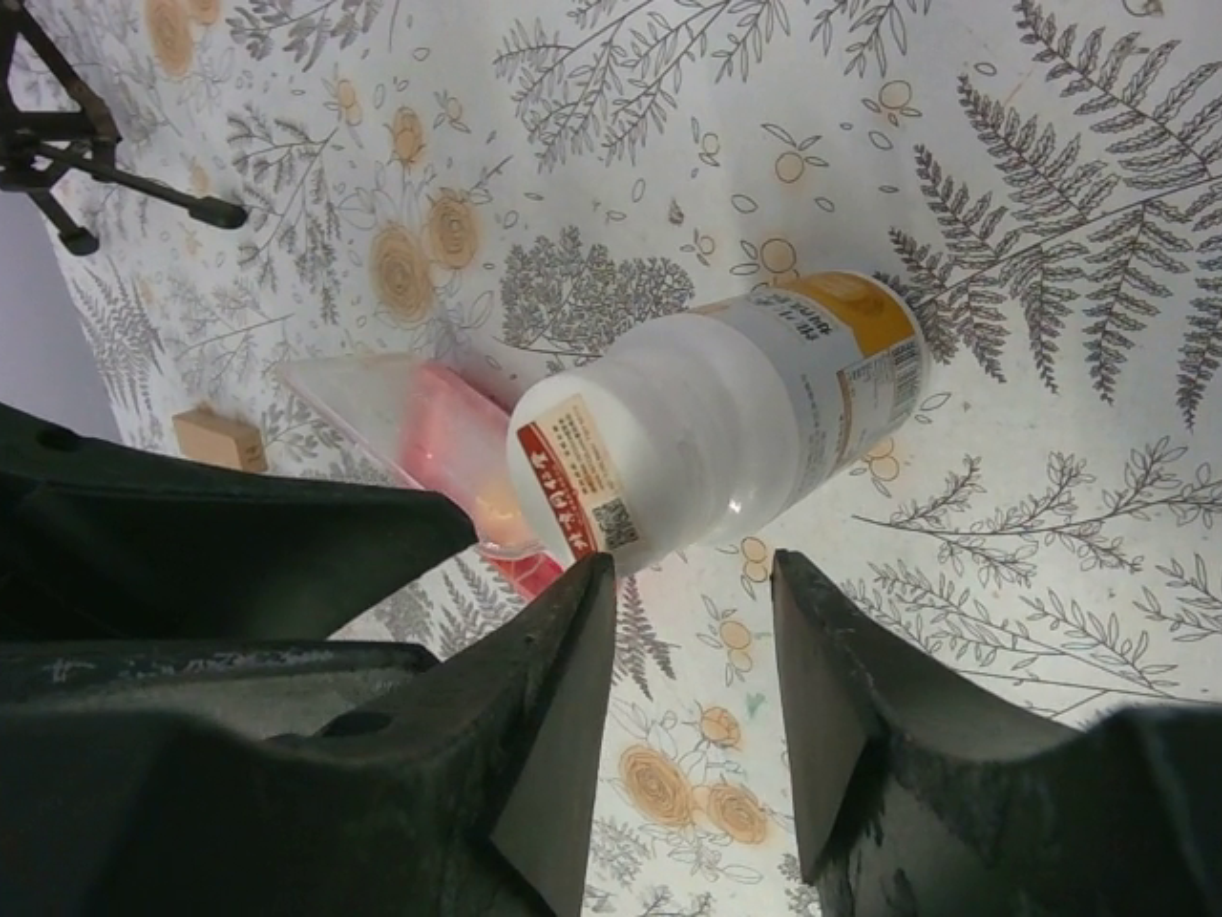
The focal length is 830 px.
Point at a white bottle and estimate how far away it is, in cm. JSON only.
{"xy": [686, 434], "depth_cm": 14.3}
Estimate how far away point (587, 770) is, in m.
0.112
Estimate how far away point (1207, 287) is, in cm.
17.7
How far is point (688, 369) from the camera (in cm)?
15.1
